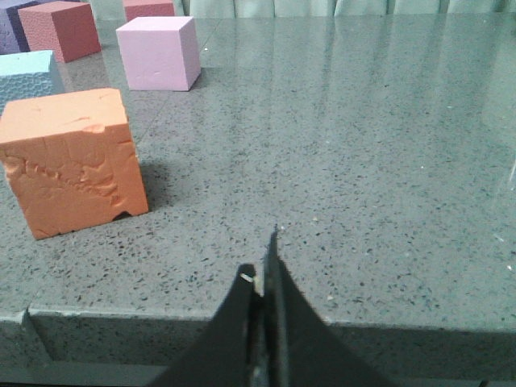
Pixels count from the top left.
Question: Seen from the wrist camera, is moving the pink cube at (157, 52) toward the pebbled blue block at (28, 74) a move to the right or to the left?
Answer: left

Question: Which direction, right or left, would a robot push the pink cube at (157, 52) to get it to the red cube at (60, 27)?
Answer: left

Question: For reaching the pink cube at (157, 52), does the dented orange cube at (73, 161) go up or down in the picture?
Answer: up

Question: In the image, should the dented orange cube at (73, 161) move up or down to reach the red cube at (60, 27)?
Answer: up

Question: To bring the dented orange cube at (73, 161) over to the pebbled blue block at (28, 74), does the robot need to move it down or up in the image?
Answer: up

Question: The dented orange cube at (73, 161) is fixed in place. Closer to the camera or farther from it: which way does the pink cube at (157, 52) have to go to reach it?
Answer: closer

Question: Compared with the red cube at (60, 27), is the pebbled blue block at (28, 74) closer to the camera or farther from it?
Answer: closer

Question: If the fingers spread to 4.9 centimeters, is the pink cube at (157, 52) narrow enough for them? (yes/no)
Answer: no

